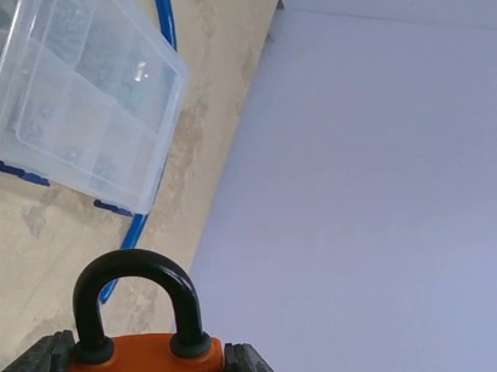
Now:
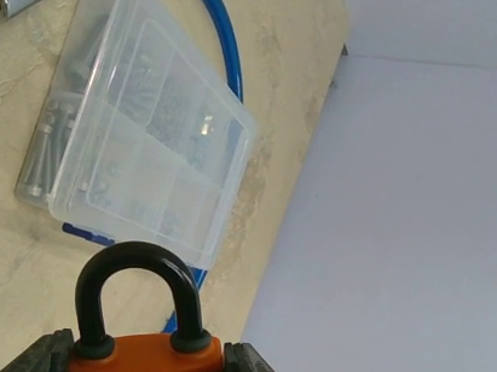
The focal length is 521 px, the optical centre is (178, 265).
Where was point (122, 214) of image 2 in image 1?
[55, 153]
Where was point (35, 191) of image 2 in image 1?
out of view
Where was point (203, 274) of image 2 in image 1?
[142, 221]
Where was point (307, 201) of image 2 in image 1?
[246, 154]
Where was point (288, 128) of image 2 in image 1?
[224, 80]
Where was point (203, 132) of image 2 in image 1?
[137, 78]
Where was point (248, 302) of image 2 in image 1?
[190, 253]
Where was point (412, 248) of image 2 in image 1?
[345, 197]
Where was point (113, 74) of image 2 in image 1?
[37, 9]
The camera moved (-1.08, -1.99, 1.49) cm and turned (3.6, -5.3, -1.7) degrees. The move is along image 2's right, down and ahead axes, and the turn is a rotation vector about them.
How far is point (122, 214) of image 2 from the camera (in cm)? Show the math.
Match in image 1: (55, 153)
Lens distortion: small
Corrected for the turn = (55, 153) rotated by (-3.6, 5.3, 1.7) degrees = (109, 186)
Shift in y = 186 - 214 = -28 px
Pixels from centre = 186 - 265 = -79 px
Depth = (focal length × move down - pixels from centre × move ahead) / shift = (521 × (-1.99) - (-79) × 1.49) / (-28) = (-1036.79 - (-117.71)) / (-28) = -919.08 / (-28) = 32.8 cm
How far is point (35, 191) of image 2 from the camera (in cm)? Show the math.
Match in image 1: out of view, so can't triangulate
Depth ≈ 28.7 cm
